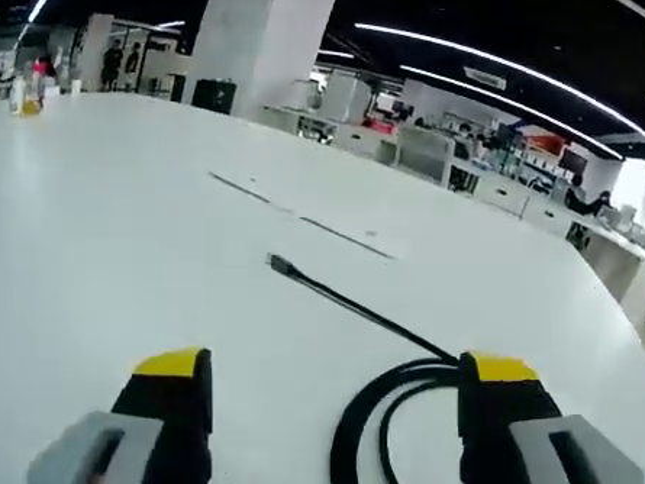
Find the depth of the counter at (x=73, y=232). (in m)
=> 0.22 meters
Is the point at (x=422, y=44) nearer the camera than the point at (x=483, y=207), or is it the reverse?
=> The point at (x=483, y=207)
Identify whichever of the point at (x=321, y=322) and the point at (x=399, y=70) lies farther from the camera.
=> The point at (x=399, y=70)
Between the counter at (x=73, y=232) and the point at (x=483, y=207), how far is it in m?
=> 0.91 meters
How much farther off is the point at (x=402, y=41) than the point at (x=96, y=261) in m?
=> 4.10 meters
i need the depth for the point at (x=403, y=76)
(in m)
=> 4.62 meters
How far do you reckon the point at (x=422, y=44) is from the point at (x=402, y=41) in m?
=> 0.36 meters
